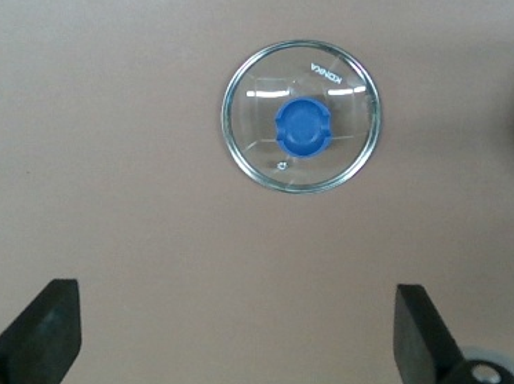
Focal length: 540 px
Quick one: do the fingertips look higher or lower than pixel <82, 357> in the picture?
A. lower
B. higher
B
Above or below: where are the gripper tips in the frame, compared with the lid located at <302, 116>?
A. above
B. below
B
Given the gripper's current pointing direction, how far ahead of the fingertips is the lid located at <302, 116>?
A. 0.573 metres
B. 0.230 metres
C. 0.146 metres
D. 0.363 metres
D
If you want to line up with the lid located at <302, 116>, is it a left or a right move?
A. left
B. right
B
